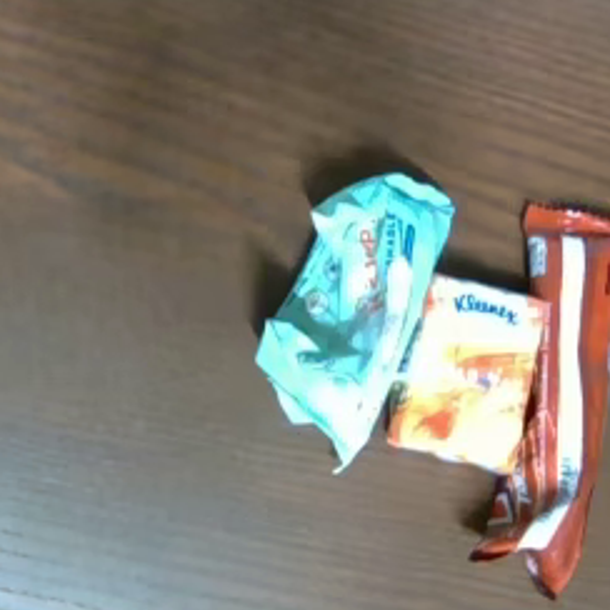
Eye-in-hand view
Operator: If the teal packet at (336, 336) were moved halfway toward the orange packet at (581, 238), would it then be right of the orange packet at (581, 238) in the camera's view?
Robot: no
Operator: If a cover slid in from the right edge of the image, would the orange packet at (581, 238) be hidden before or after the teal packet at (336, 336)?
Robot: before
